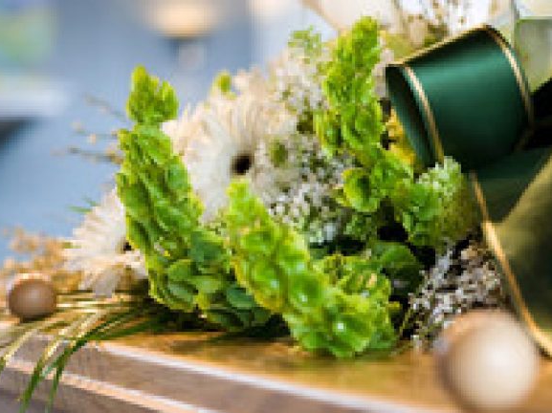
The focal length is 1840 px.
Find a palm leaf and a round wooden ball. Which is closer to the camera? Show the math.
Palm leaf: at (6, 344), depth ≈ 129.3 cm
Round wooden ball: at (487, 361), depth ≈ 89.8 cm
Compare the depths: 89.8 < 129.3
Closer to the camera: round wooden ball
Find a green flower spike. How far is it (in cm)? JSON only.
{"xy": [175, 218], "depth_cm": 120.6}
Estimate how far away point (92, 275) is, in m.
1.369
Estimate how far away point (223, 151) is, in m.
1.321
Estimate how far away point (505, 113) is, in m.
1.200
